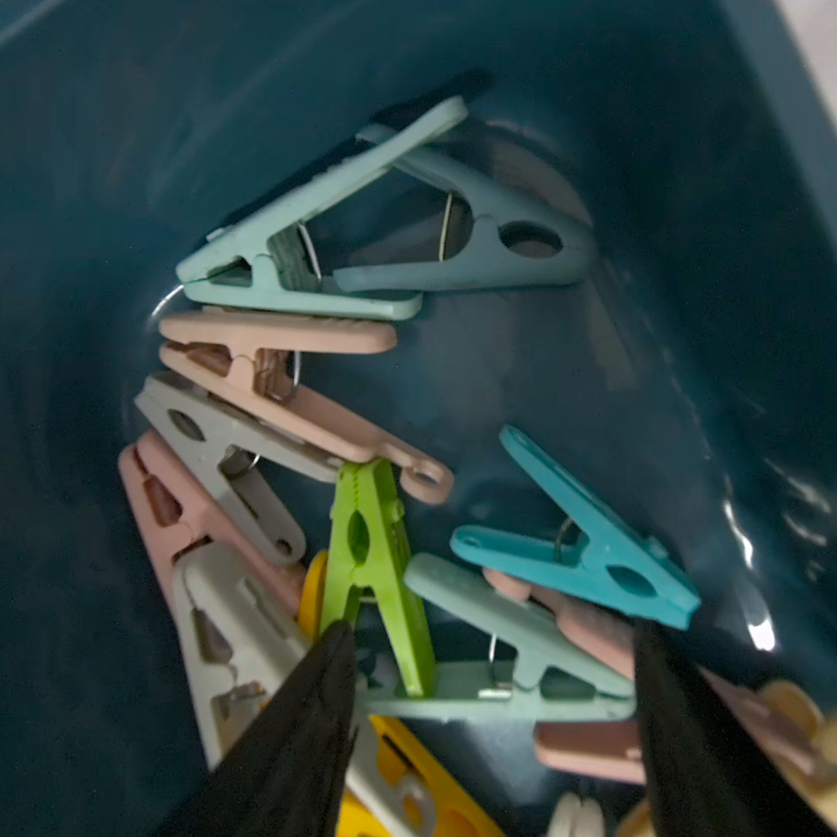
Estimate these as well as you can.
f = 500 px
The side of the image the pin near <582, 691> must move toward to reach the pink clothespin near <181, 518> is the left.
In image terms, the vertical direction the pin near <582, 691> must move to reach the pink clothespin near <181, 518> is up.
